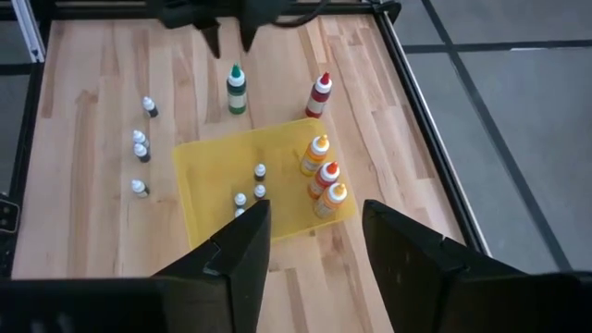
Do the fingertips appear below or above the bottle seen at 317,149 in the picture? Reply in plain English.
In the picture, the fingertips are below the bottle seen at 317,149.
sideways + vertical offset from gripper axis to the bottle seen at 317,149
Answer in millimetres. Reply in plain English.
It's 26 millimeters to the right and 88 millimeters down in the gripper's frame.
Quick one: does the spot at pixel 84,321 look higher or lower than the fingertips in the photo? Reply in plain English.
In the photo, the spot at pixel 84,321 appears lower than the fingertips.
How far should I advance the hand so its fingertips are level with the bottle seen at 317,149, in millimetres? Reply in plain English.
Roughly 358 millimeters.
